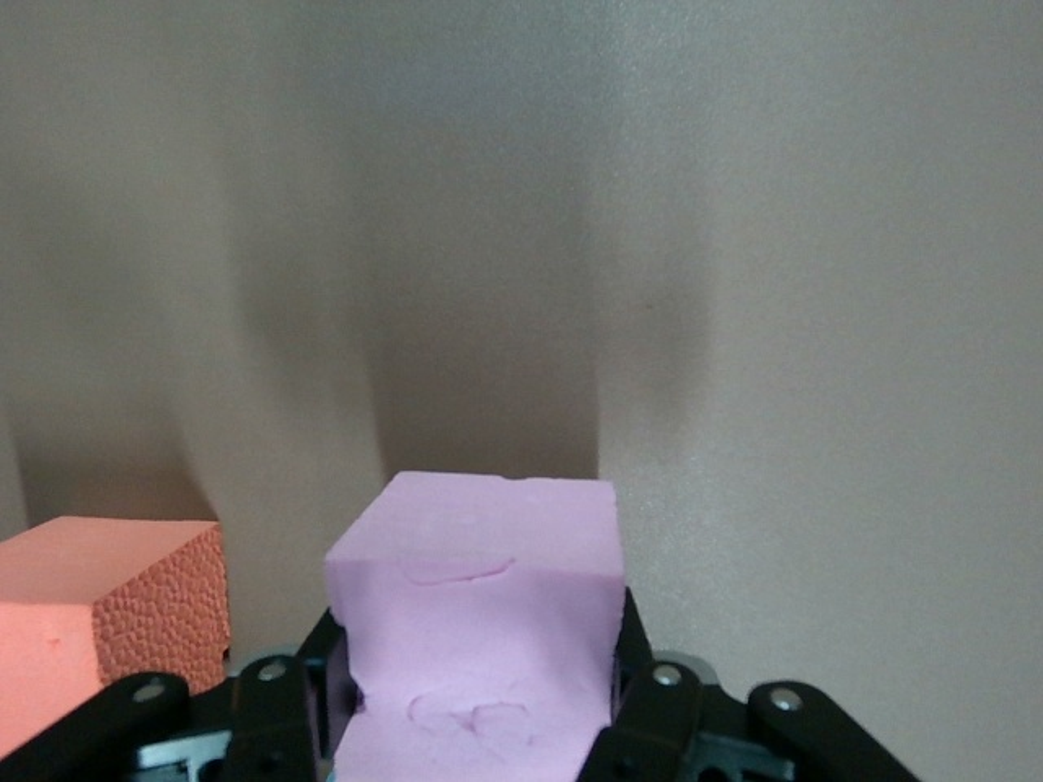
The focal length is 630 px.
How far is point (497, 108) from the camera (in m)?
0.19
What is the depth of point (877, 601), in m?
0.20
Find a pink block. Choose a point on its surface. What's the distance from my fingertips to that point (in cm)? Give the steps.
Where the fingertips would meet: at (486, 636), depth ≈ 16.4 cm
Pink block: at (476, 587), depth ≈ 12.5 cm
Forward = object depth - fingertip depth = 12.5 - 16.4 = -3.9 cm
Right of the fingertips ≈ 0.0 cm
Down from the fingertips ≈ -2.5 cm
Total distance = √(forward² + right² + down²) = √((-3.9)² + 0.0² + (-2.5)²) = 4.6 cm
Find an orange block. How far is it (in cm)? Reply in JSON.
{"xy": [106, 598], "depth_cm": 17.1}
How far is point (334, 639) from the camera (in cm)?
12.9
